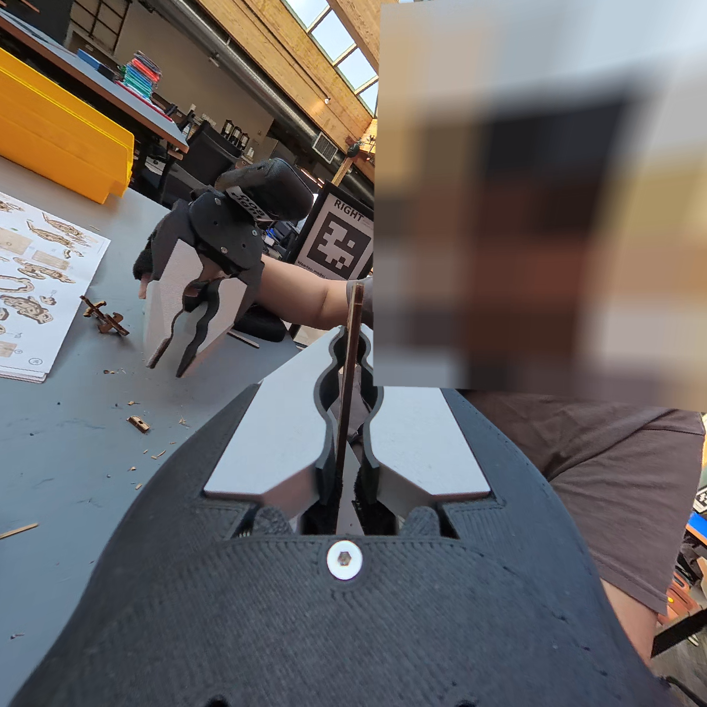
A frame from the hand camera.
* **nearer to lens (point (x=281, y=465) / the wooden sheet at (x=350, y=367)):** point (x=281, y=465)
* **proximity winner the small wooden cross-piece at (x=105, y=315) vs the yellow bin at (x=65, y=134):** small wooden cross-piece
* **depth at the grey table at (x=69, y=478) (cm):** 16.4
